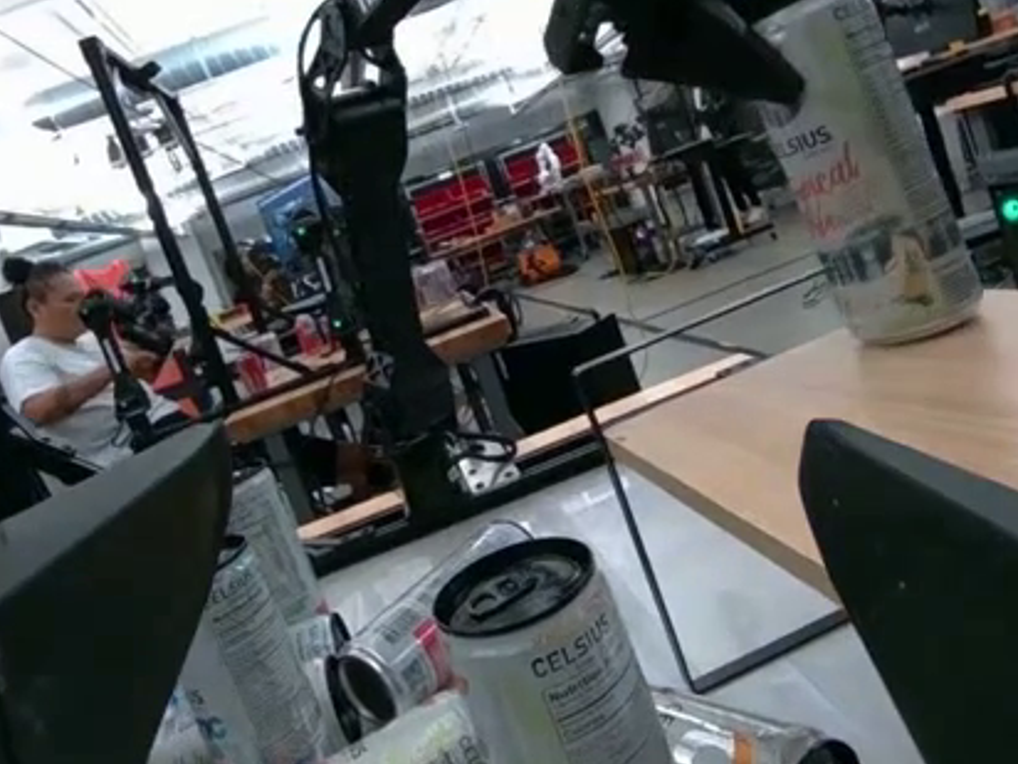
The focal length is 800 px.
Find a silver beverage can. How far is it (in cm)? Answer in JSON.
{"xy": [868, 159], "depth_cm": 34.6}
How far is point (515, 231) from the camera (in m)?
4.99
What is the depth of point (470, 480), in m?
0.80
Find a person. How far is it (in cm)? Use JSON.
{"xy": [58, 367], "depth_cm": 240.9}
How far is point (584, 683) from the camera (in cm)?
23.1
